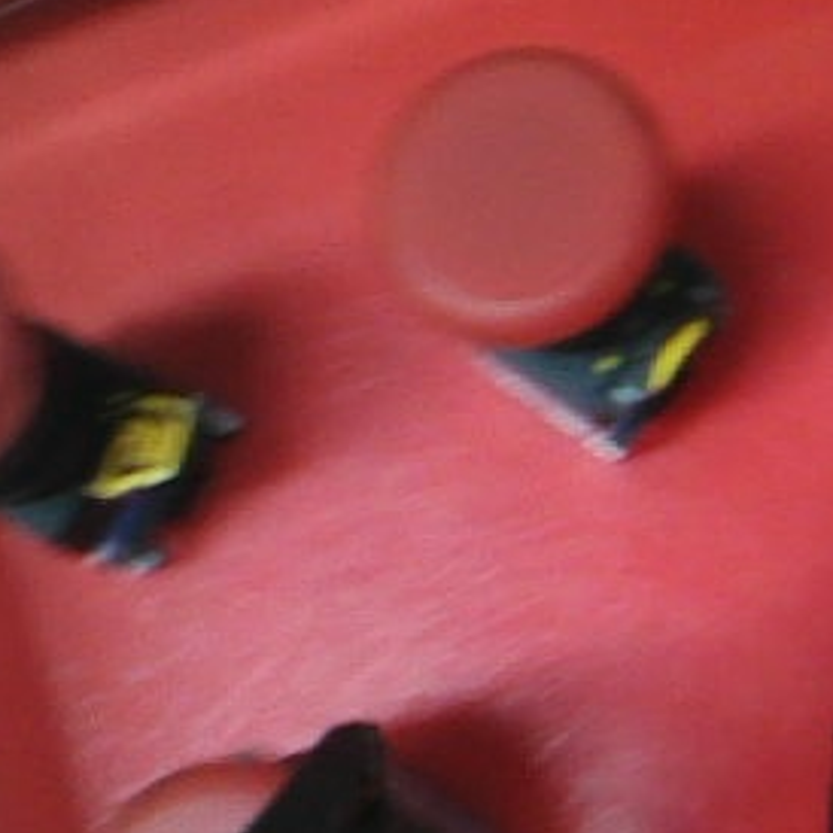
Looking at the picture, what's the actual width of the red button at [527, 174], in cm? Just about 3.7 cm.
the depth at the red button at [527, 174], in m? Its depth is about 0.186 m.
